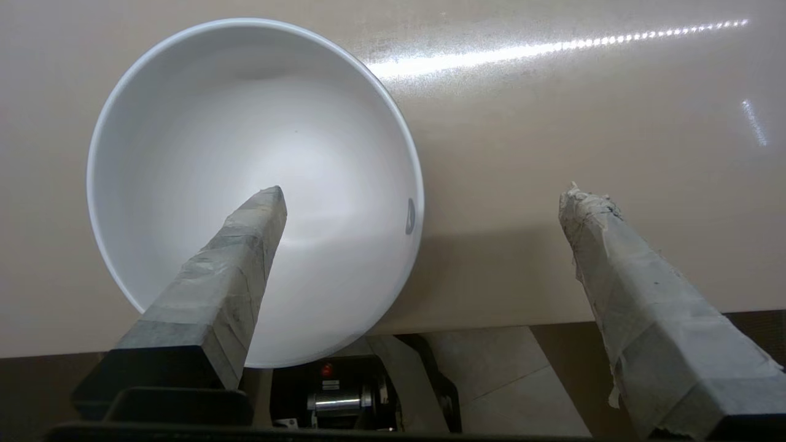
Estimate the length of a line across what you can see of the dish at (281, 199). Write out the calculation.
Real size ≈ 11.3 cm
Edges: (102, 109), (413, 266)
Apparent size = sqrt((413 - 102)^2 + (266 - 109)^2) = 348 px
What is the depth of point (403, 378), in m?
0.933
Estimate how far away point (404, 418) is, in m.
0.956
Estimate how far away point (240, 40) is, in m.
0.129
